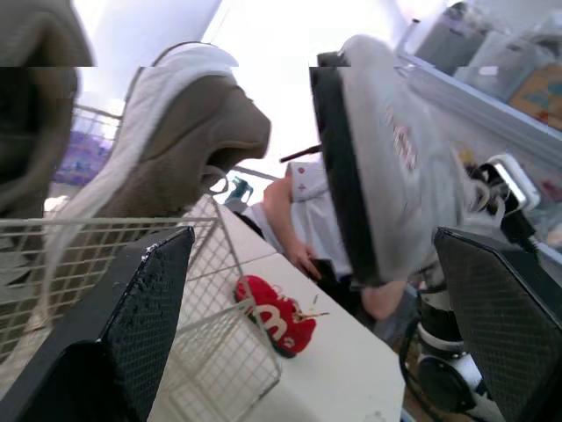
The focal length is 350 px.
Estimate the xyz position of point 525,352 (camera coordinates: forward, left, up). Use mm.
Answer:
(65, -46, -27)

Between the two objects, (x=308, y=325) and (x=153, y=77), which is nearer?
(x=153, y=77)

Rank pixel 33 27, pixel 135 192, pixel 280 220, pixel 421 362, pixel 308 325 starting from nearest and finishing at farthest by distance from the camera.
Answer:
pixel 33 27 → pixel 135 192 → pixel 421 362 → pixel 308 325 → pixel 280 220

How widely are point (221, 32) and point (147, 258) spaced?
108.2cm

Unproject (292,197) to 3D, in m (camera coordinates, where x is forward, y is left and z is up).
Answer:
(1.142, -0.033, 0.040)

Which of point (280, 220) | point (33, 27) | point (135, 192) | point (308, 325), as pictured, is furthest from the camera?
point (280, 220)

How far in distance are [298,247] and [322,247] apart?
142mm

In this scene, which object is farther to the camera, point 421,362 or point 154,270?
point 421,362

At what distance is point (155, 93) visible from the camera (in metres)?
0.262

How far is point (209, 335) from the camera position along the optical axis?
0.343 metres

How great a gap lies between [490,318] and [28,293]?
26.2cm

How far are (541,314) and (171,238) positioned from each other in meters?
0.079

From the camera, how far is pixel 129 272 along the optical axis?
6.7 centimetres

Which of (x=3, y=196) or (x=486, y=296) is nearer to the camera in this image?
(x=486, y=296)

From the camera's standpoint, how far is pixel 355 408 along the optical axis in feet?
1.659

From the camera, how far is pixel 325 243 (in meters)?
1.118

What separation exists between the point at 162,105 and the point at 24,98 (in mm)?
118

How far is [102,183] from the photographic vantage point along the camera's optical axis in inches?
10.77

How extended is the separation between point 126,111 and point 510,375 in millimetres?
289

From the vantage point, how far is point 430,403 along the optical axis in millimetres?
378

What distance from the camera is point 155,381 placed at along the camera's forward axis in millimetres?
73

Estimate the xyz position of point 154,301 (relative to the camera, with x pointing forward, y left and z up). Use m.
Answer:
(0.074, 0.027, -0.020)

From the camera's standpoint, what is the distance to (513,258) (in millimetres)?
73
